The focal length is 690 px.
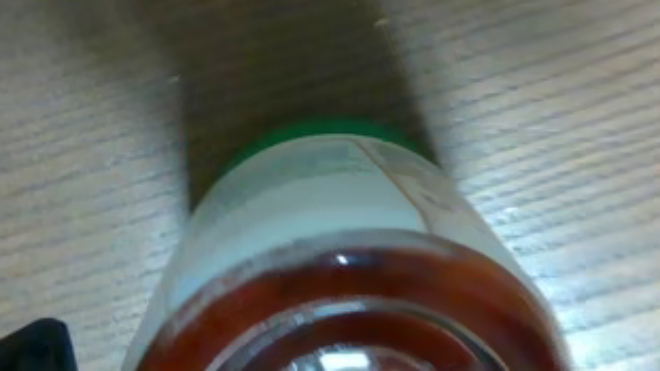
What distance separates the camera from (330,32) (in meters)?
0.16

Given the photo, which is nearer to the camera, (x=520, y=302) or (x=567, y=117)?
(x=520, y=302)

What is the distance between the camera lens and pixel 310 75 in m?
0.17

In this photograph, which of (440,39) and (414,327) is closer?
(414,327)

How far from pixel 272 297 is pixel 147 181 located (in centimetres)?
8.7

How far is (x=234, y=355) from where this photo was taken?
93 millimetres

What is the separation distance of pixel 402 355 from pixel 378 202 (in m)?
0.02

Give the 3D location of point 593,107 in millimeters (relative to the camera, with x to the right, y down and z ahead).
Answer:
(68, -20, 171)

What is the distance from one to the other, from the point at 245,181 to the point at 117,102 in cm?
5.0

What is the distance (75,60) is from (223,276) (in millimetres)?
89

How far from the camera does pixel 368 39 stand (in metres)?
0.16

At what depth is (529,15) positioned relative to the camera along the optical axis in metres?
0.16

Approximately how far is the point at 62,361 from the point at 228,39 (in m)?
0.09

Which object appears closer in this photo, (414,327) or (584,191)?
(414,327)

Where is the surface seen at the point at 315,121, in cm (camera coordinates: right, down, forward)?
(-0.3, -1.6, 16.8)

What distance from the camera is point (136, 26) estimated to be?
0.16m

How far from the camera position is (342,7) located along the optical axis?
0.529 feet

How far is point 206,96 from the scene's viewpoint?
16.6cm

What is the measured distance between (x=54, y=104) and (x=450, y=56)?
94mm

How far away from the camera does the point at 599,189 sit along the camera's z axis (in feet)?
0.58

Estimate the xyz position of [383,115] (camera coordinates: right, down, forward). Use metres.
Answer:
(0.013, -0.017, 0.169)
